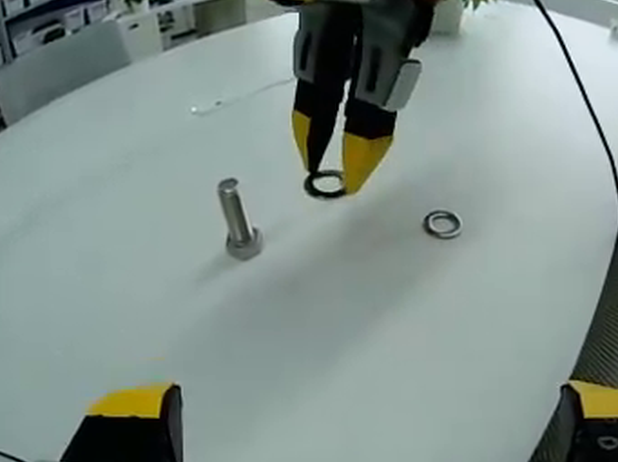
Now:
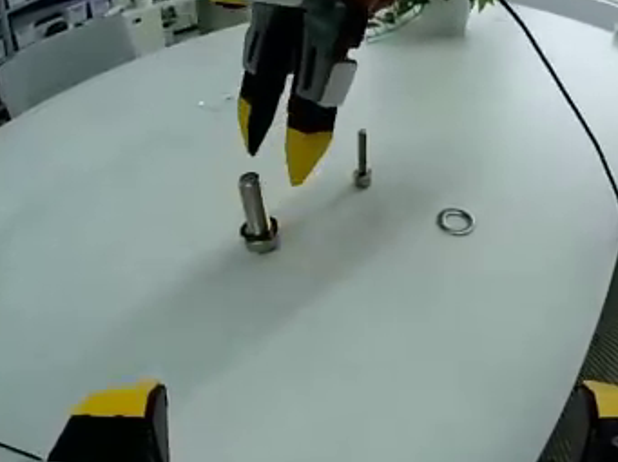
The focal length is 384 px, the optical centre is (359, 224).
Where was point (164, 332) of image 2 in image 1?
[156, 338]
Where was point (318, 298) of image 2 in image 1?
[308, 302]
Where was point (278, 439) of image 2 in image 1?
[267, 444]
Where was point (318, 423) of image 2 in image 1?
[307, 427]
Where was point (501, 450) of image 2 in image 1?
[492, 454]
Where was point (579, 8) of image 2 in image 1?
[576, 5]
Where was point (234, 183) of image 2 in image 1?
[227, 189]
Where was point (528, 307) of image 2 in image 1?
[521, 309]
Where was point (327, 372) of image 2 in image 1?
[316, 377]
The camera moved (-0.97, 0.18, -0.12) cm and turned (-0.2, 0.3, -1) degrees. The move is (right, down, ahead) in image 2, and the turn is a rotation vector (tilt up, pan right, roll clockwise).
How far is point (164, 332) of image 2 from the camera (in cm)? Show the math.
In image 1: (156, 338)
Lens distortion: too large to triangulate
Depth by eye ~ 24.6 cm
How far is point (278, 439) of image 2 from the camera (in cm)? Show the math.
In image 1: (267, 444)
Lens distortion: too large to triangulate
Depth by eye ~ 19.4 cm
